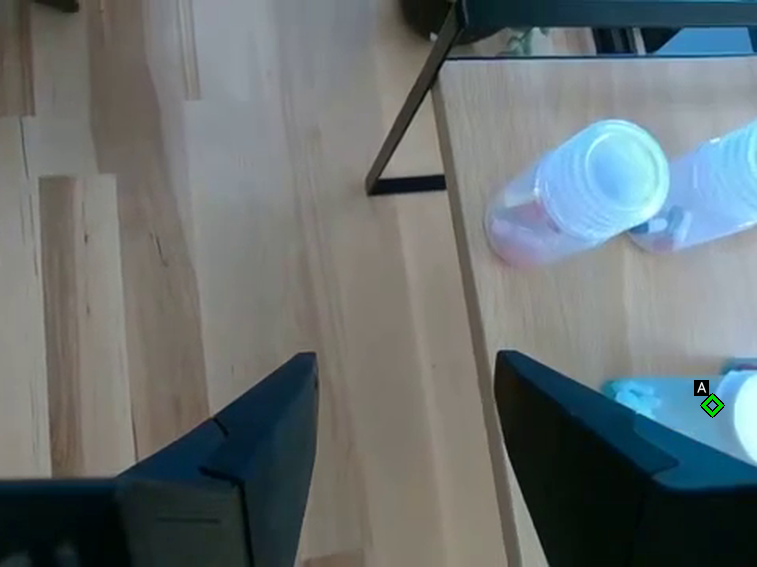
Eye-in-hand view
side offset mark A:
right by 8.9 cm
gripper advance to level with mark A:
2.9 cm
